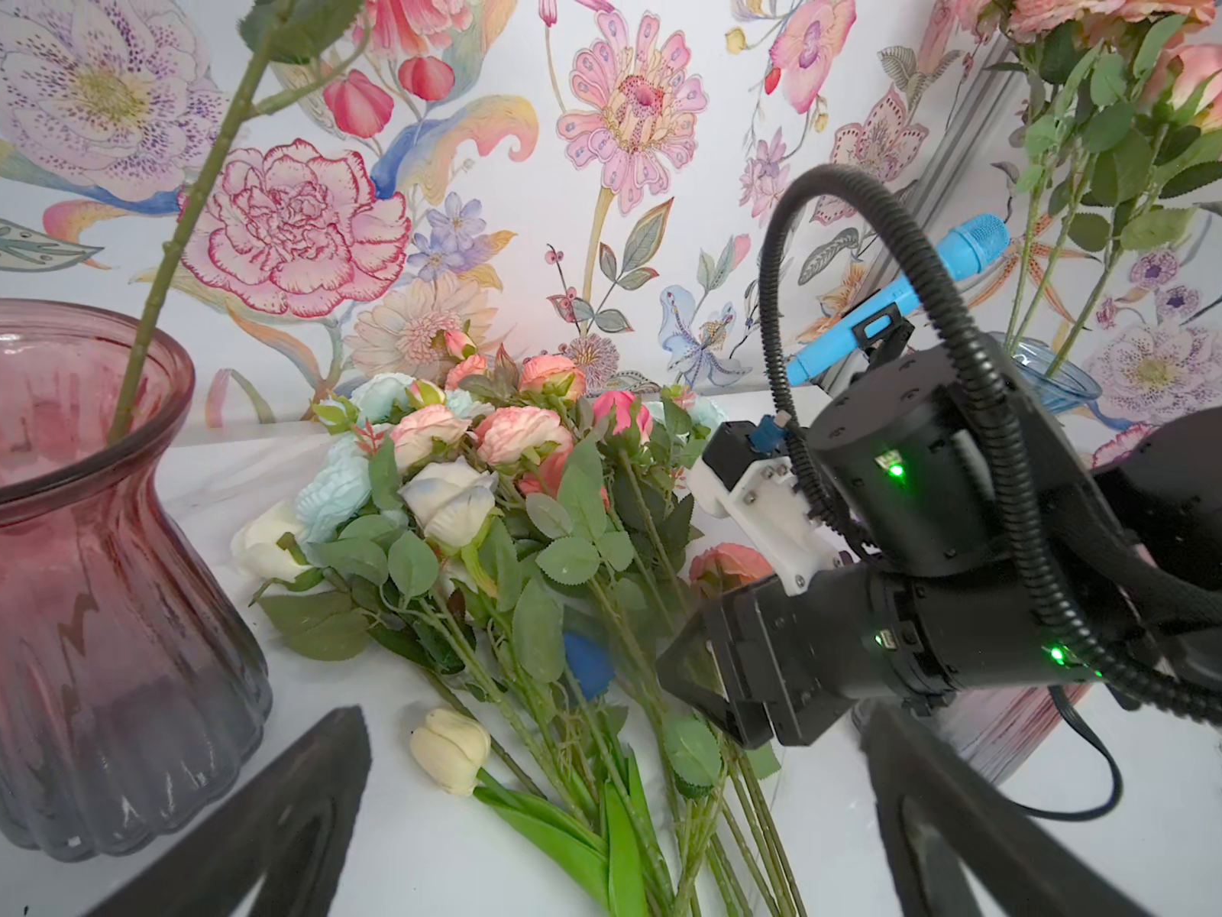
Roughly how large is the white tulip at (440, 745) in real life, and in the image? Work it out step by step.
Physical size: about 4.3 cm
Edges: (412, 732), (482, 766)
Size in the image = sqrt((482 - 412)^2 + (766 - 732)^2) = 78 px
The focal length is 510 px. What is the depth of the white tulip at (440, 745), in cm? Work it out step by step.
Distance = focal length * physical size / size in the image = 510 * 4.3 / 78 = 28.1 cm
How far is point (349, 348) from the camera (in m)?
0.47
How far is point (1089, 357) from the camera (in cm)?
60.7
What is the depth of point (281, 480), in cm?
41.3
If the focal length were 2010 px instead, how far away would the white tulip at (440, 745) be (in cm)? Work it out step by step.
Distance = focal length * physical size / size in the image = 2010 * 4.3 / 78 = 110.8 cm
